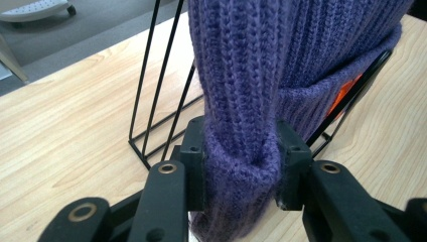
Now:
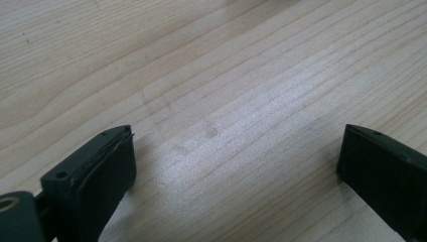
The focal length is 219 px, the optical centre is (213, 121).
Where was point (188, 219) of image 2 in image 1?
out of view
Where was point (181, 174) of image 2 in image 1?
out of view
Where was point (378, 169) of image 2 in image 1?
on the gripper
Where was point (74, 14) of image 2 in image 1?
out of view
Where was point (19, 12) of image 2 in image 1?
out of view
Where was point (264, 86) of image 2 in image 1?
out of view
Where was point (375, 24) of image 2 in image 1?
out of view
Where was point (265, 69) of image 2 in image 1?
out of view
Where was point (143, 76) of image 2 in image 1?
out of view
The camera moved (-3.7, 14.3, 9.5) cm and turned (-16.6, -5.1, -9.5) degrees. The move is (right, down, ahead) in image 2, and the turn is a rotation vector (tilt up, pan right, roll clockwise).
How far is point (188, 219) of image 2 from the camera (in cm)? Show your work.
In image 1: out of view, so can't triangulate
Estimated depth ~ 9.6 cm
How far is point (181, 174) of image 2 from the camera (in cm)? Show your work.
In image 1: out of view, so can't triangulate
Estimated depth ~ 10.1 cm
